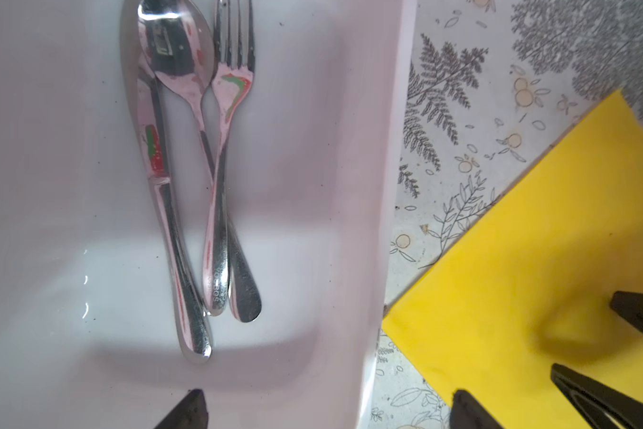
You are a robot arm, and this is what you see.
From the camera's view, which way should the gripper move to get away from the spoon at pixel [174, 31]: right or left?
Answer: Right
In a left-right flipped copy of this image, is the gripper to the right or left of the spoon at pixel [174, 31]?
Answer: Left
